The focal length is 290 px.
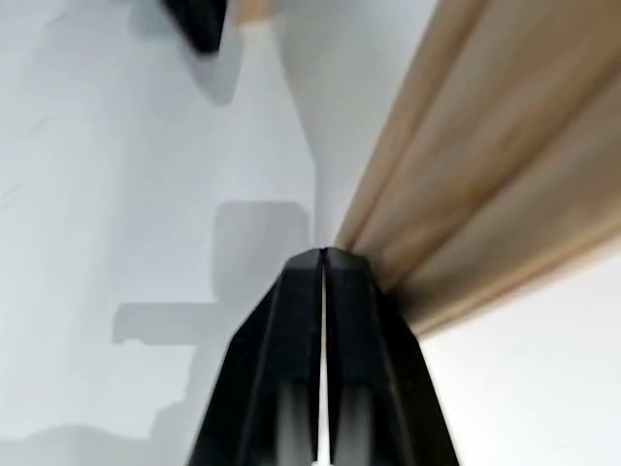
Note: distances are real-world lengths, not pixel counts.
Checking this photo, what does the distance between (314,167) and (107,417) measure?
0.451 ft

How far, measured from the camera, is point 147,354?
0.121m

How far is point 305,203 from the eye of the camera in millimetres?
143

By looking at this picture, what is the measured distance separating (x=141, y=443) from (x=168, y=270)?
6.7 centimetres

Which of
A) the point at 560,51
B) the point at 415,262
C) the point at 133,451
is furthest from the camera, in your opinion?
the point at 133,451

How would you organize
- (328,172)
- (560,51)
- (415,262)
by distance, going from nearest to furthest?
(560,51)
(415,262)
(328,172)

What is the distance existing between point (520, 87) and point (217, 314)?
0.122m

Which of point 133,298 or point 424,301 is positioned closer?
point 424,301

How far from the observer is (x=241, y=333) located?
0.216 feet

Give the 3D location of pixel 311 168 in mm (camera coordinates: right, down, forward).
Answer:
(-1, -40, 149)

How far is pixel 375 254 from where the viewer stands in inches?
3.18

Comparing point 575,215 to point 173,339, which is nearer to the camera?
point 575,215

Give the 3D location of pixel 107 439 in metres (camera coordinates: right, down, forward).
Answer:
(-0.078, 0.072, 0.110)

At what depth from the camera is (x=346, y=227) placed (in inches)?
3.91

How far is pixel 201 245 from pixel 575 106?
131mm

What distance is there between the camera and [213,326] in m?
0.125

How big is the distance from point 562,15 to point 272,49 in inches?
6.40

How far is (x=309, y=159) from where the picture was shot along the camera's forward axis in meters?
0.150

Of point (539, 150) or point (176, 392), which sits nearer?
point (539, 150)

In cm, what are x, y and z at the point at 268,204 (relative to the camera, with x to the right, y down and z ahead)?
(-2.2, -2.1, 14.3)

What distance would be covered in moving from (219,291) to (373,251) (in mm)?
77

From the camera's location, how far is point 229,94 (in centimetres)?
16.2

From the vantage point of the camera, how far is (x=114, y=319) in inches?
4.91
